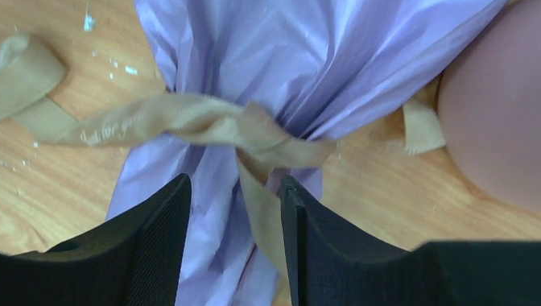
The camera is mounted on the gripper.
The 3D distance between the vase wall at (531, 108) and the lilac paper at (299, 19) comes to four inches.
The depth of the vase wall at (531, 108) is six inches.
Seen from the camera, the lilac paper at (299, 19) lies at a depth of six inches.
Between point (37, 31) and point (199, 89), the more distant from the lens is point (37, 31).
Comparing how far the tan ribbon at (186, 123) and point (411, 131) are from the camera, the farther is point (411, 131).
Point (311, 142) sits seven inches from the camera.
